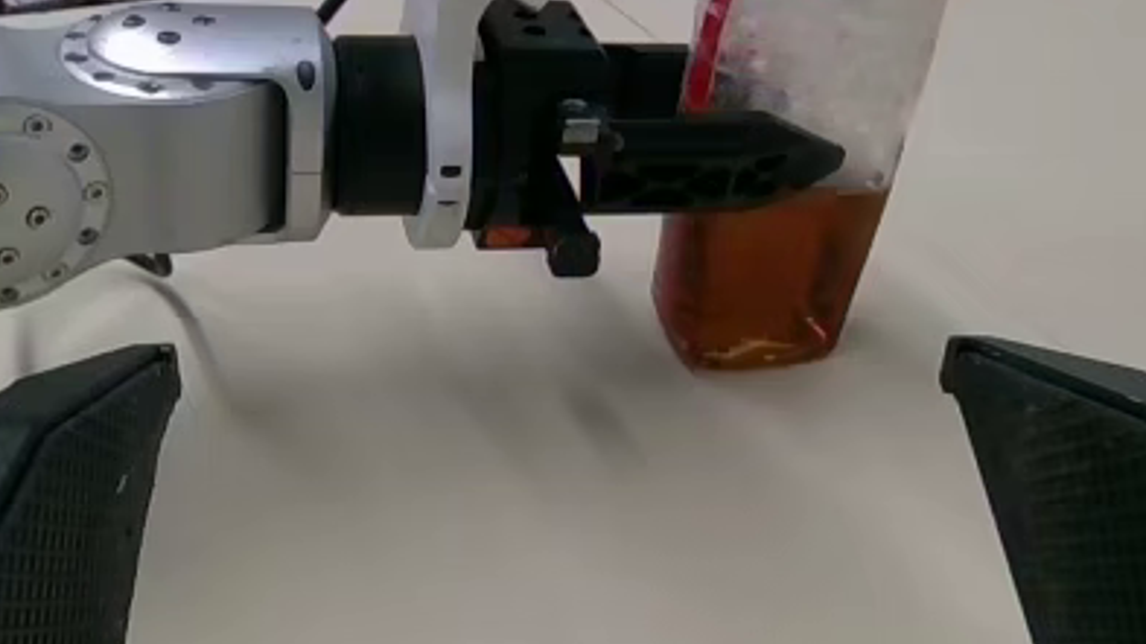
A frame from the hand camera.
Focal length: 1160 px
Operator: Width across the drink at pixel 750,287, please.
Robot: Approx. 6.0 centimeters.
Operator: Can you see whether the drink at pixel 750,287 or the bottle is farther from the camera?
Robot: The drink.
